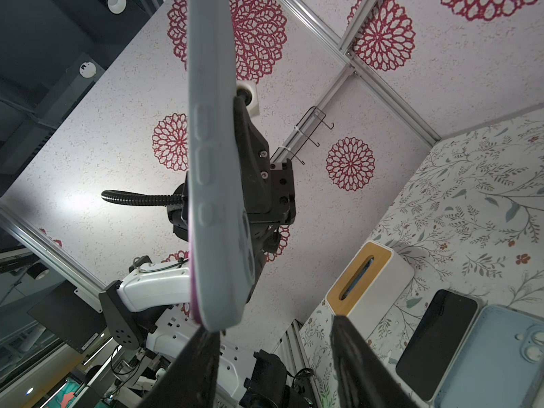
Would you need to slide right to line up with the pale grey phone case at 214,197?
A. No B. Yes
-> A.
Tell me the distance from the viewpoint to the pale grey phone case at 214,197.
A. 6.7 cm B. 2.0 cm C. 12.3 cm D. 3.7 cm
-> A.
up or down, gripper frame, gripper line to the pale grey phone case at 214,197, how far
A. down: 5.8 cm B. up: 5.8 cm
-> B.
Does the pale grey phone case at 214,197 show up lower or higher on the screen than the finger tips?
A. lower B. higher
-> B.
